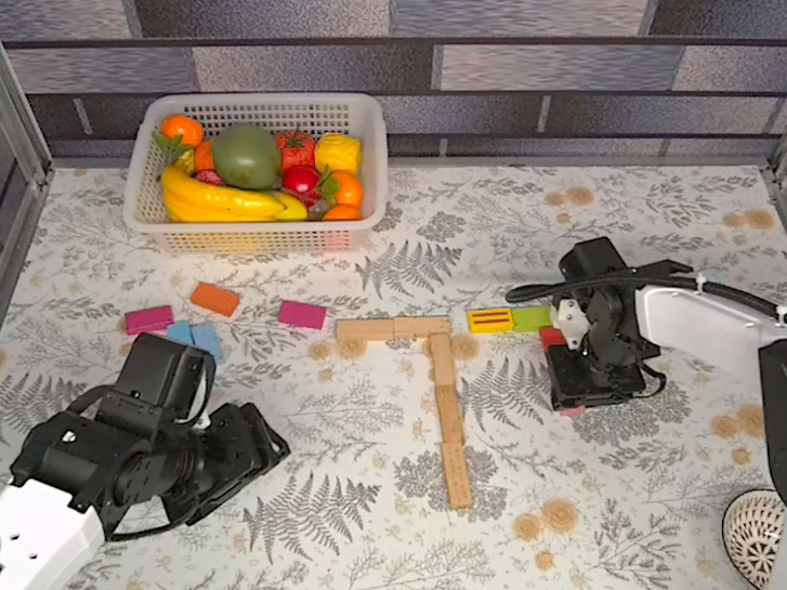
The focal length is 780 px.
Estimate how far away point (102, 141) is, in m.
1.245
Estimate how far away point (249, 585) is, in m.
0.842
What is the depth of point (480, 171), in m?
1.232
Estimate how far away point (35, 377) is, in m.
0.996
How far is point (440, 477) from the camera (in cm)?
91.3
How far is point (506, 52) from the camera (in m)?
1.132
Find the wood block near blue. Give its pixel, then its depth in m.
(444, 367), 1.002 m
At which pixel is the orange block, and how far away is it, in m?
(218, 300), 1.073 m
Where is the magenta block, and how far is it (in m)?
(288, 313), 1.049 m
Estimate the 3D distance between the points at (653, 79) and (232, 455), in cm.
83.1
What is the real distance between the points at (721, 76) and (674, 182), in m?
0.169
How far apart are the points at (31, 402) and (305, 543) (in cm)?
39.1
